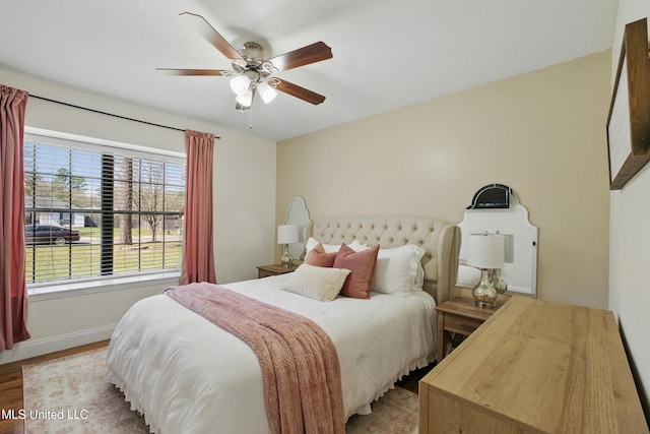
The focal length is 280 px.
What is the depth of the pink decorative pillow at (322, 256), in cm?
280.7
